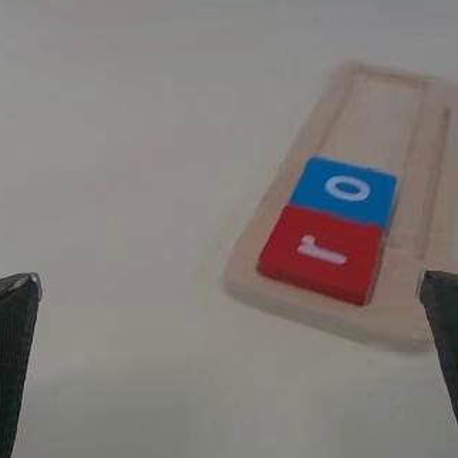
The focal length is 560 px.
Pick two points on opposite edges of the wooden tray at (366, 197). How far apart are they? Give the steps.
Actual size ≈ 6.7 cm
Endpoints: (279, 170), (455, 226)
Size in pixels = √((455 − 279)² + (226 − 170)²) = 185 px
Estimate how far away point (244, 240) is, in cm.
18.8
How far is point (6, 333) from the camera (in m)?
0.086
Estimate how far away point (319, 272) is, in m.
0.161
